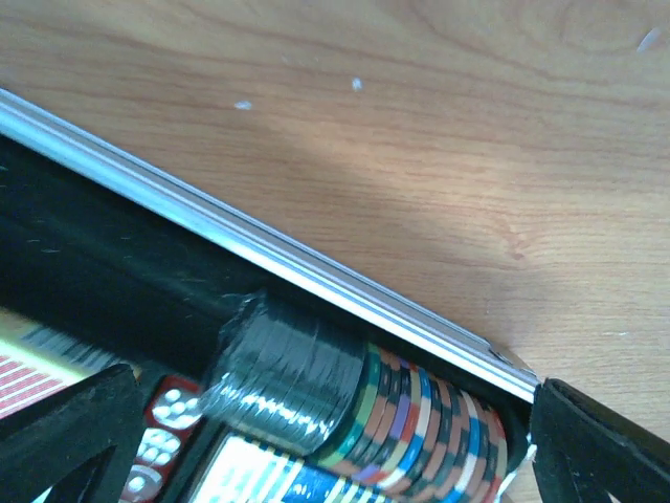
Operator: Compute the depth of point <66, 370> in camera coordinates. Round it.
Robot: 4 inches.
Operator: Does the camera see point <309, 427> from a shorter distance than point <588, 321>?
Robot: Yes.
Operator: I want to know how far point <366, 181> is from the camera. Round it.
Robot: 5 inches.
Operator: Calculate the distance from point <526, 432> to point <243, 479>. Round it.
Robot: 3 inches.
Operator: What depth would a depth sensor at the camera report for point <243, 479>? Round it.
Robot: 5 inches.
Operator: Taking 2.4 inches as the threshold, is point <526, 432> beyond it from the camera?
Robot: Yes.
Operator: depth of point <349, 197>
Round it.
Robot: 5 inches.
